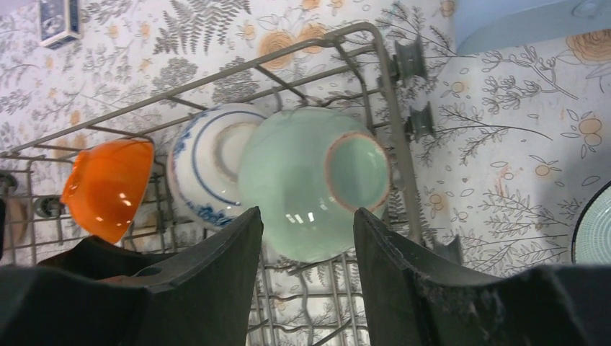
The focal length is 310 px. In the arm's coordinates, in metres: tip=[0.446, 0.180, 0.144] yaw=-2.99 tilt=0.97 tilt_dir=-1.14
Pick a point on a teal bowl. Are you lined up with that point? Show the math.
Teal bowl: pixel (315, 174)
Going straight down, the gripper lands at: (331, 209)
Error right in the picture ~ -0.009 m
Error up in the picture ~ 0.021 m
Picture right, in the arm's axes = (cos(yaw), sin(yaw)) = (cos(-2.99), sin(-2.99)) = (-0.989, -0.151)
Picture up, in the arm's axes = (-sin(yaw), cos(yaw)) = (0.151, -0.989)
Move = error right * picture right + error up * picture up = -0.009 * (-0.989, -0.151) + 0.021 * (0.151, -0.989) = (0.012, -0.019) m
Target = tip + move = (0.446, 0.180) + (0.012, -0.019) = (0.458, 0.161) m
Length of the move = sqrt(0.012**2 + (-0.019)**2) = 0.022 m
Lined up (within 0.02 m)? 0.022 >= 0.02, so no
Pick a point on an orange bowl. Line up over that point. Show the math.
Orange bowl: pixel (104, 189)
Going straight down, the gripper lands at: (331, 209)
Error right in the picture ~ -0.236 m
Error up in the picture ~ 0.014 m
Picture right, in the arm's axes = (cos(yaw), sin(yaw)) = (cos(-2.99), sin(-2.99)) = (-0.989, -0.151)
Picture up, in the arm's axes = (-sin(yaw), cos(yaw)) = (0.151, -0.989)
Move = error right * picture right + error up * picture up = -0.236 * (-0.989, -0.151) + 0.014 * (0.151, -0.989) = (0.236, 0.022) m
Target = tip + move = (0.446, 0.180) + (0.236, 0.022) = (0.682, 0.202) m
Length of the move = sqrt(0.236**2 + 0.022**2) = 0.237 m
Lined up before the move (within 0.02 m)? 0.237 >= 0.02, so no
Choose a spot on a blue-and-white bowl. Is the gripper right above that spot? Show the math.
Blue-and-white bowl: pixel (204, 156)
Going straight down, the gripper lands at: (331, 209)
Error right in the picture ~ -0.099 m
Error up in the picture ~ 0.036 m
Picture right, in the arm's axes = (cos(yaw), sin(yaw)) = (cos(-2.99), sin(-2.99)) = (-0.989, -0.151)
Picture up, in the arm's axes = (-sin(yaw), cos(yaw)) = (0.151, -0.989)
Move = error right * picture right + error up * picture up = -0.099 * (-0.989, -0.151) + 0.036 * (0.151, -0.989) = (0.103, -0.021) m
Target = tip + move = (0.446, 0.180) + (0.103, -0.021) = (0.549, 0.159) m
Length of the move = sqrt(0.103**2 + (-0.021)**2) = 0.105 m
Lined up (within 0.02 m)? 0.105 >= 0.02, so no
